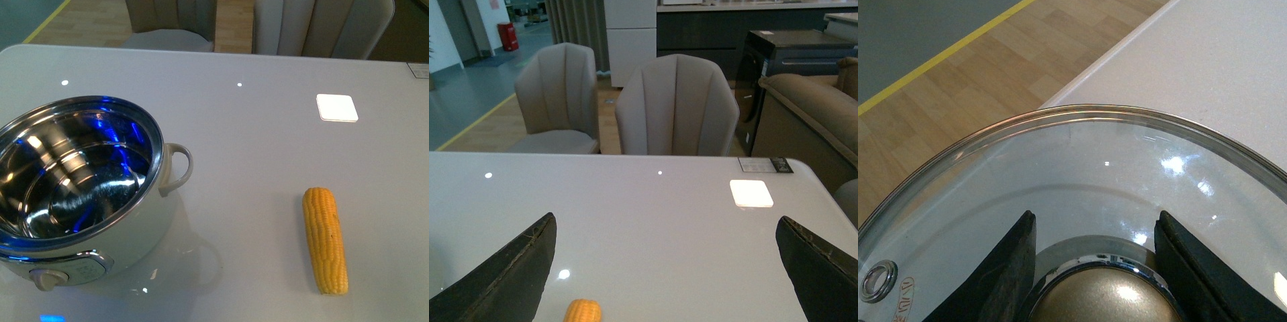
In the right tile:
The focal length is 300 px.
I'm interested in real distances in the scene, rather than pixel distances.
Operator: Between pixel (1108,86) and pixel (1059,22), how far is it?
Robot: 143.7 cm
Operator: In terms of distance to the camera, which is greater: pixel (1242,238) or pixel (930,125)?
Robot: pixel (930,125)
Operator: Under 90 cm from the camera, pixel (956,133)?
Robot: no
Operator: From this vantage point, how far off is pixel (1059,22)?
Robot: 151.4 cm
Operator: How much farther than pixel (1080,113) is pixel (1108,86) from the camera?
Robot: 6.7 cm
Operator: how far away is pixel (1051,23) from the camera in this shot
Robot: 150.9 cm
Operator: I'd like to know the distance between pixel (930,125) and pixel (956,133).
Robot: 12.9 cm
